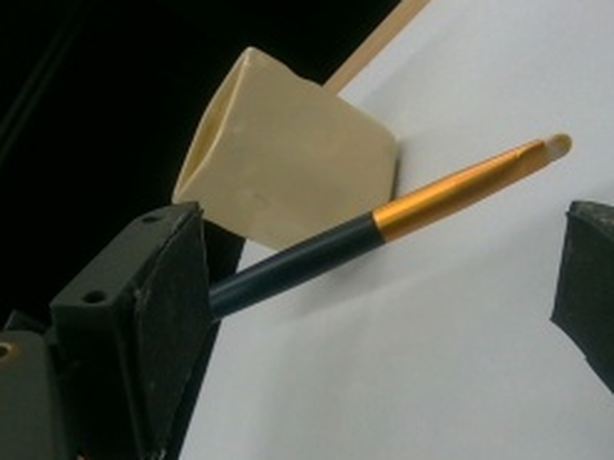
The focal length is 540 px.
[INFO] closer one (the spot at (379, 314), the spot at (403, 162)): The spot at (379, 314).
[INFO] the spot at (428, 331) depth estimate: 24.3 centimetres.
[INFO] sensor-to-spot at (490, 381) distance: 19.7 centimetres.
